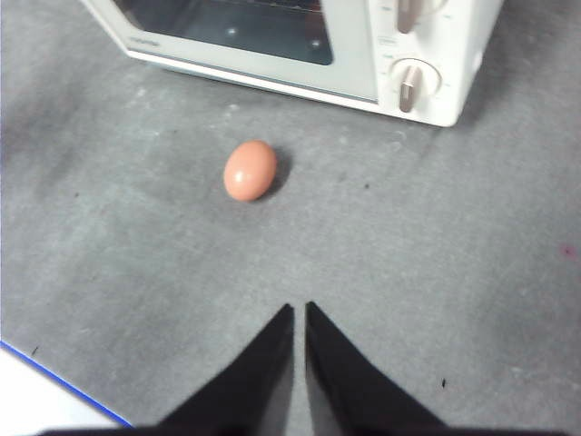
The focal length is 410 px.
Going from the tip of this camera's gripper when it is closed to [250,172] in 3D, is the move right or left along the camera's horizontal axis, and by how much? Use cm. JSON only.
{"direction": "left", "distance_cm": 4.2}

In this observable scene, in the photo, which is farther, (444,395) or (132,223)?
(132,223)

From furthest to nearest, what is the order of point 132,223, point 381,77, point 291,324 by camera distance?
point 132,223 > point 381,77 > point 291,324

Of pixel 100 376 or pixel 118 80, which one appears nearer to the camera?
pixel 100 376

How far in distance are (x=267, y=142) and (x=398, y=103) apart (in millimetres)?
134

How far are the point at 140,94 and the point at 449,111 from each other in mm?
342

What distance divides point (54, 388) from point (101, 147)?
0.805 feet

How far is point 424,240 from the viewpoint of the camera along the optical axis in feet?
1.079

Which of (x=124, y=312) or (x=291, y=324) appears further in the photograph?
(x=124, y=312)

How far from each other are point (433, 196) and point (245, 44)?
0.256 meters

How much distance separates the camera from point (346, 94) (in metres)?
0.359

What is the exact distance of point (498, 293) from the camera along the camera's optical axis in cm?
30.0

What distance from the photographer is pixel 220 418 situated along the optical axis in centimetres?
6.8

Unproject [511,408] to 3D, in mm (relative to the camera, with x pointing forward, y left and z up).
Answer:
(271, -141, -127)

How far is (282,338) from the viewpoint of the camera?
0.097 meters

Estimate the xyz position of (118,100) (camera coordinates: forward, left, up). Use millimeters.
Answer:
(477, 208, 135)

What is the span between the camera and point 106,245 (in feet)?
1.309

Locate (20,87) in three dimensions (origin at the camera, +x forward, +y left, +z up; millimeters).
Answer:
(530, 358, 167)

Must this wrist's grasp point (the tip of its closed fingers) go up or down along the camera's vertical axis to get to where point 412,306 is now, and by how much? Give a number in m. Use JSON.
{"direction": "down", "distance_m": 0.039}

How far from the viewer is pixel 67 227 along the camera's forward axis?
419 millimetres

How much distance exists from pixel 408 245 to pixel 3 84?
1.841ft

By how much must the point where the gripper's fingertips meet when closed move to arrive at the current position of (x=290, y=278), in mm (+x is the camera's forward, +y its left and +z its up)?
(219, 7, -22)

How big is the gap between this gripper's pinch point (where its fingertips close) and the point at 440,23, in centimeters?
20.8

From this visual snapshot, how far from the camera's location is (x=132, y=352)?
348 millimetres

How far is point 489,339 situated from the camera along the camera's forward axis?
29.0 cm

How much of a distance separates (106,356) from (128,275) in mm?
71

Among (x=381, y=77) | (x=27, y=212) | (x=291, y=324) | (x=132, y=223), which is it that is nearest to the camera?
(x=291, y=324)
